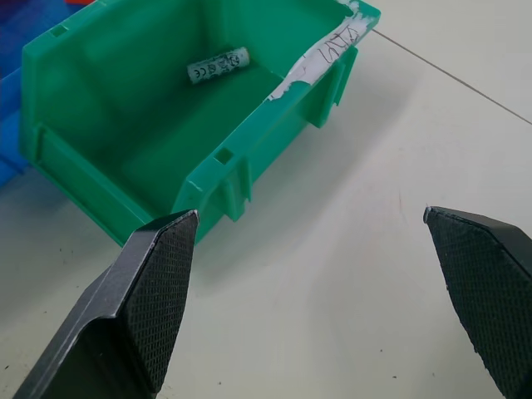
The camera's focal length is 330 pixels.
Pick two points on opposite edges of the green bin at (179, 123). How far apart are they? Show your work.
Physical size ≈ 19.1 cm
Opposite edges: (20, 123), (324, 123)
Size in the image = 324 - 20 = 304 px
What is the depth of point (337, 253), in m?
0.203
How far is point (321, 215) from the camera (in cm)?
21.4
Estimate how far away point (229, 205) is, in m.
0.190
